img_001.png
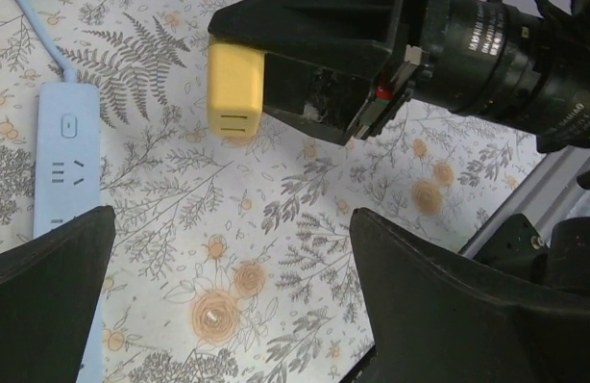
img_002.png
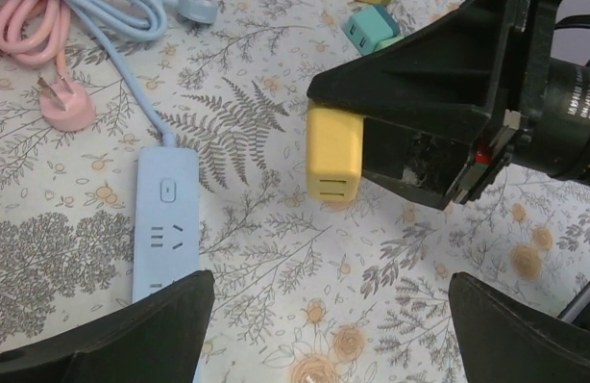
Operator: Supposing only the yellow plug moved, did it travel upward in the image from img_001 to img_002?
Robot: no
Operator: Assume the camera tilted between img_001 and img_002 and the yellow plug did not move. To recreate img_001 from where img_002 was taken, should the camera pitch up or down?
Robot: down
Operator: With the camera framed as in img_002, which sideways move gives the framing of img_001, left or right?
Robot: right
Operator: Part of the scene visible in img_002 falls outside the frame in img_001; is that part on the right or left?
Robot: left
